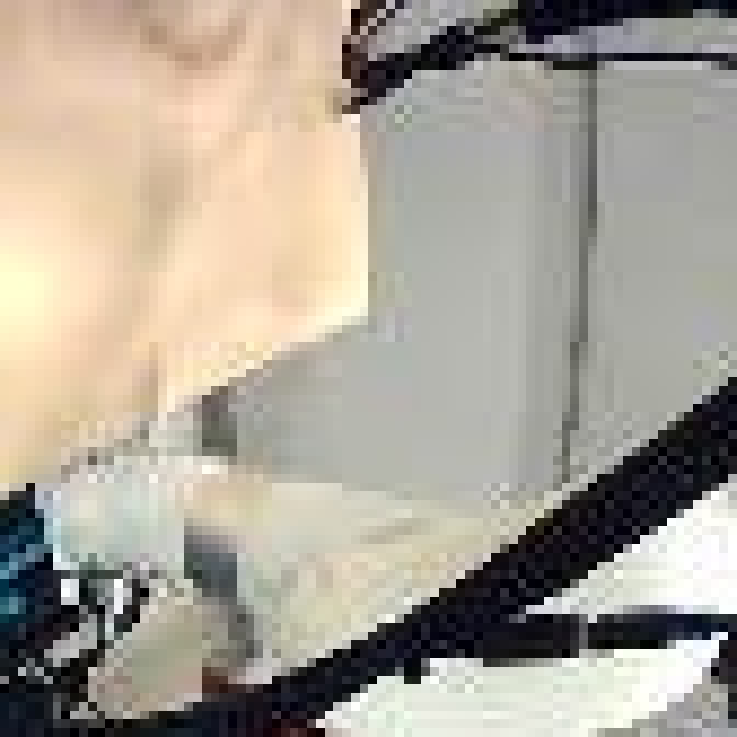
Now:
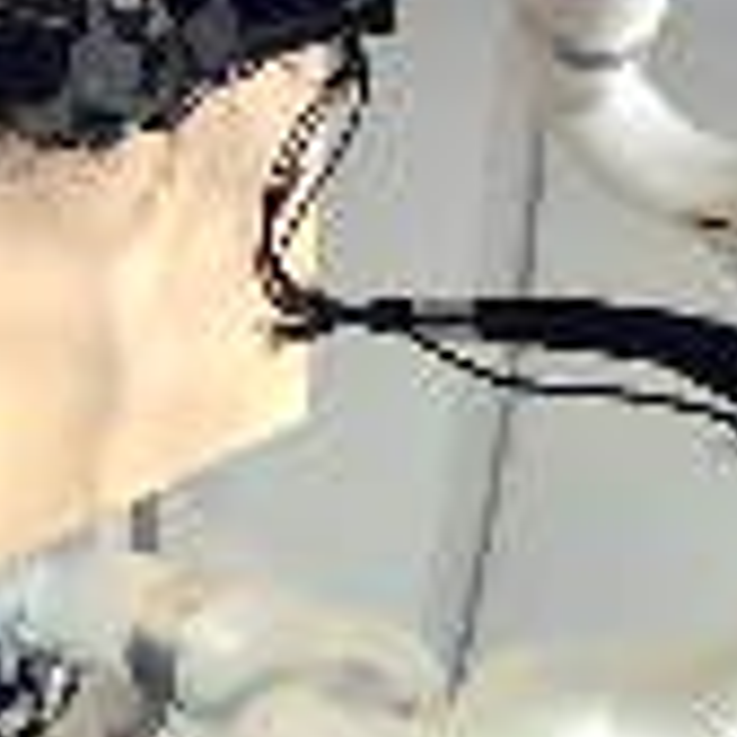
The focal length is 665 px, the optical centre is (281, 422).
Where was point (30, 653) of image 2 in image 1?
[89, 571]
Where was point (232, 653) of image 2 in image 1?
[293, 534]
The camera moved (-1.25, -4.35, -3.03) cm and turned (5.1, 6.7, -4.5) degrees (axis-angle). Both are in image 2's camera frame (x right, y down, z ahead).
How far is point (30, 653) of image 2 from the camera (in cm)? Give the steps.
In image 1: (89, 571)
Lens distortion: too large to triangulate
Depth ≈ 49.1 cm
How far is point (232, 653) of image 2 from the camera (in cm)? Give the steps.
In image 1: (293, 534)
Lens distortion: too large to triangulate
Depth ≈ 39.4 cm
